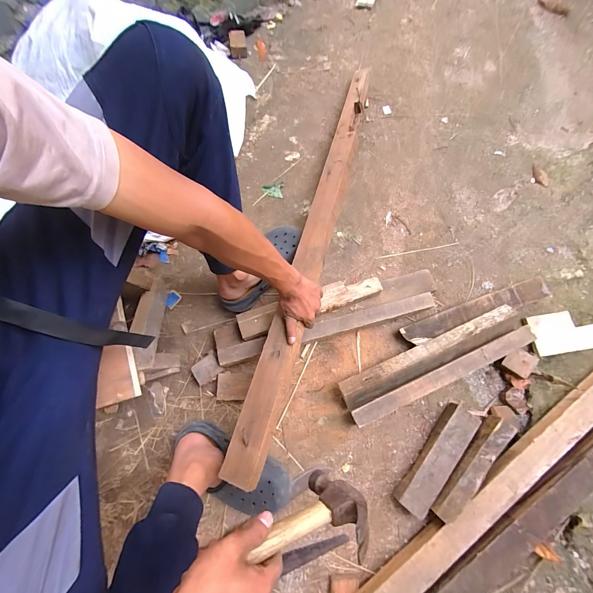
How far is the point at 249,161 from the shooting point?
2.847ft

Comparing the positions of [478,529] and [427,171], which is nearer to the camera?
[478,529]

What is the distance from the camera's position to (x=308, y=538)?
64.1 cm

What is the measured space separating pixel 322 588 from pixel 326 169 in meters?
0.978

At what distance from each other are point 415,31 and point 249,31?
0.595 meters

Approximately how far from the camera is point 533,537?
0.596m

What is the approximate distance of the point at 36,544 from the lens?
29.6cm

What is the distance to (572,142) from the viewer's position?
889 millimetres

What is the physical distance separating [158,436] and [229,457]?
279 millimetres

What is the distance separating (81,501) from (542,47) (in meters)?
1.663

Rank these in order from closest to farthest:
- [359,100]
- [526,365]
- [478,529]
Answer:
[478,529], [526,365], [359,100]

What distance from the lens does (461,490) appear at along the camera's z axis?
60.0 cm

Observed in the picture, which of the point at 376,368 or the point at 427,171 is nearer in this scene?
the point at 376,368

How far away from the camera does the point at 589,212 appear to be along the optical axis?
0.813 m

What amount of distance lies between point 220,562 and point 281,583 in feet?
1.676

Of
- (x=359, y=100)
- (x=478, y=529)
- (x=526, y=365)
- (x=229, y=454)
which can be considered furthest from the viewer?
(x=359, y=100)

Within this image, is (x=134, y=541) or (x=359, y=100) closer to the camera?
(x=134, y=541)

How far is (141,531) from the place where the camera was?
434 mm

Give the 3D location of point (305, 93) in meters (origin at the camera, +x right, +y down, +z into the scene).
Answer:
(0.030, -0.670, 0.955)

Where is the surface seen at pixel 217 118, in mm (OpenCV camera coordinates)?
(-104, -235, 383)

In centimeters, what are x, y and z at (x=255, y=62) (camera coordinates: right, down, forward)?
(-14.0, -79.4, 98.1)

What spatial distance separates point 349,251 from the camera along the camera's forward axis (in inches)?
31.56

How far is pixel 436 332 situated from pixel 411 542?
45.8 cm
